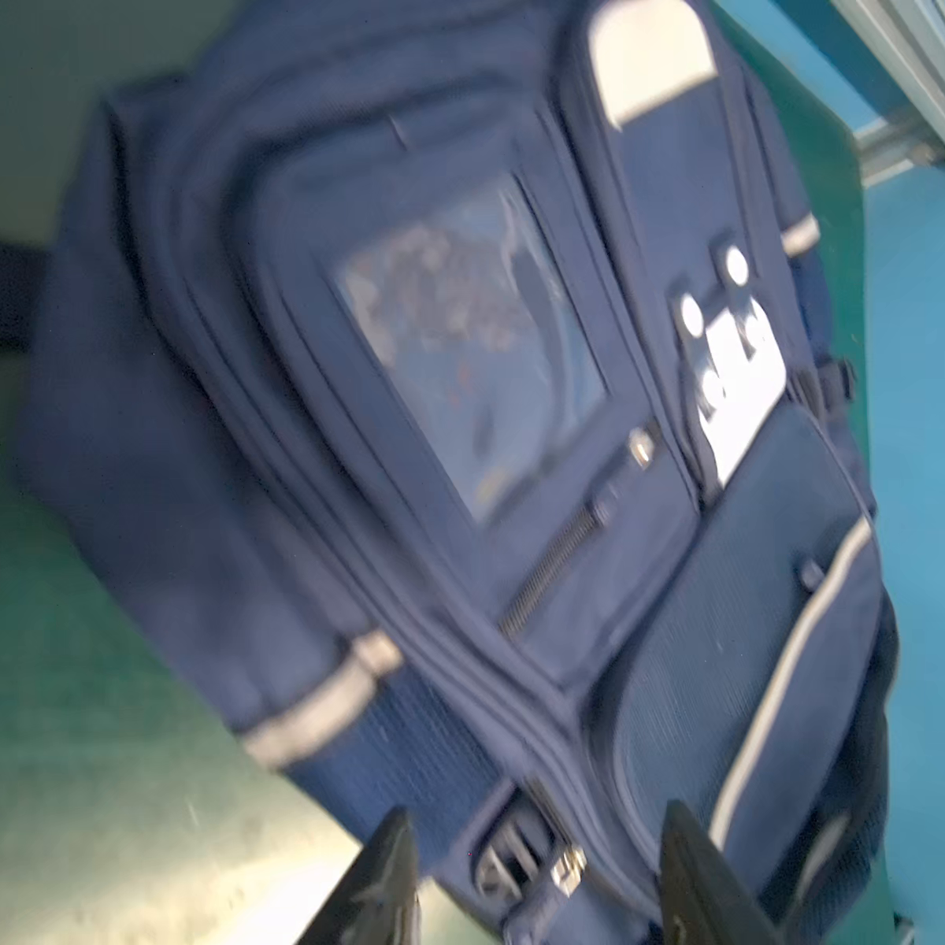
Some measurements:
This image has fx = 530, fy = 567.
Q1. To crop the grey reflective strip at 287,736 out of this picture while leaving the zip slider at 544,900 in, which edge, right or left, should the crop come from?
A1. left

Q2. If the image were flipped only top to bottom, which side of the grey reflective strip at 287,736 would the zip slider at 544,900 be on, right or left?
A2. right

